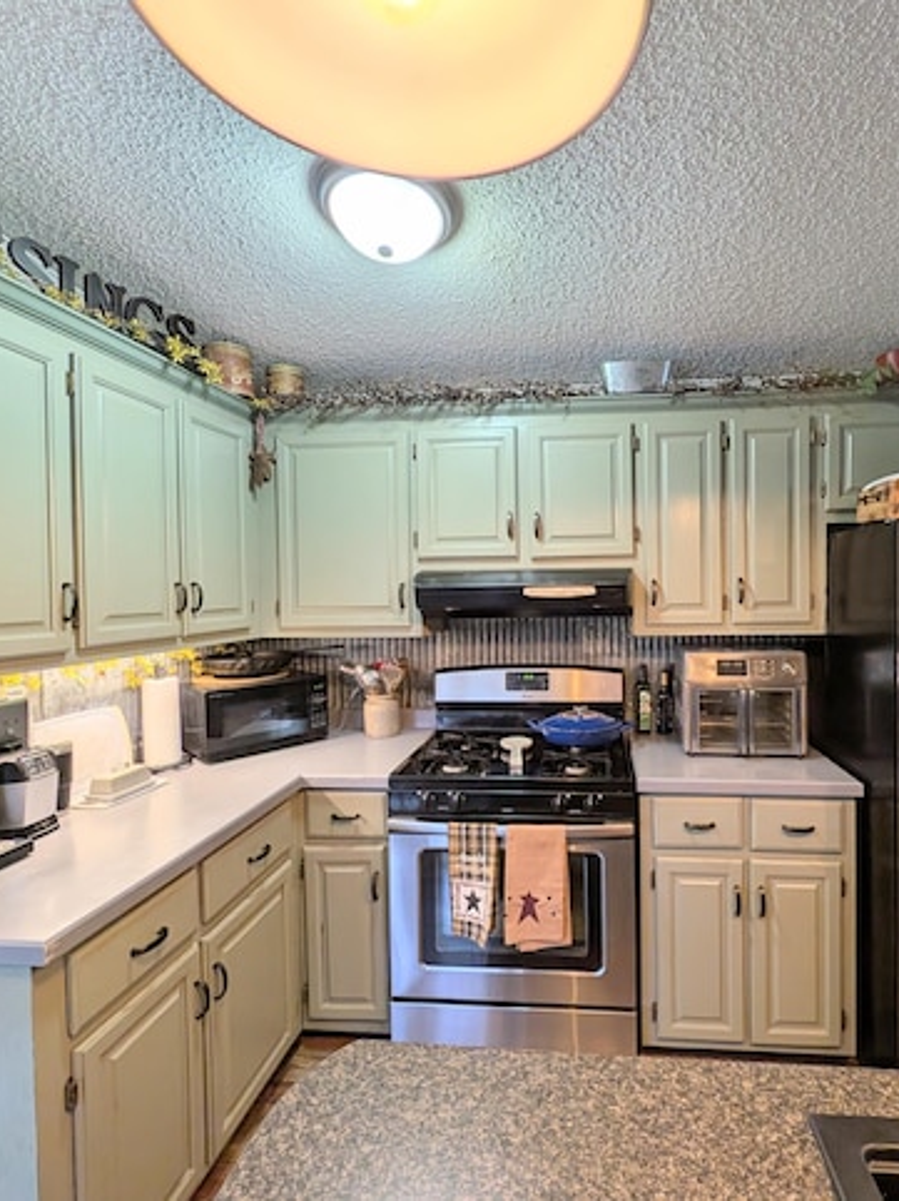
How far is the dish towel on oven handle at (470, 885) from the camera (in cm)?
197.4
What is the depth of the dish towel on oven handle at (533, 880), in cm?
195.8
